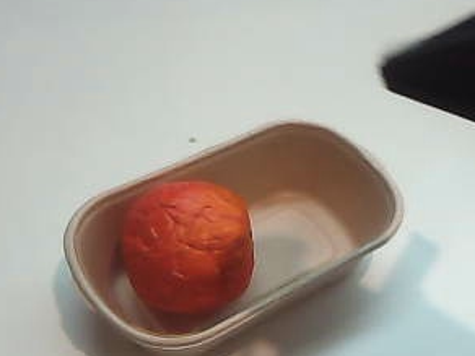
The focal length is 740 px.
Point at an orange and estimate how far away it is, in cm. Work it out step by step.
Location: (189, 228)
Endpoints: (122, 247), (252, 247)
Size in pixels = 252 − 122 = 130 px
Real size ≈ 6.8 cm
Depth = focal length × real size / size in pixels = 740 × 6.8 / 130 = 38.7 cm
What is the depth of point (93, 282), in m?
0.39
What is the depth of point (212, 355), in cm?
41.4
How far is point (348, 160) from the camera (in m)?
0.46
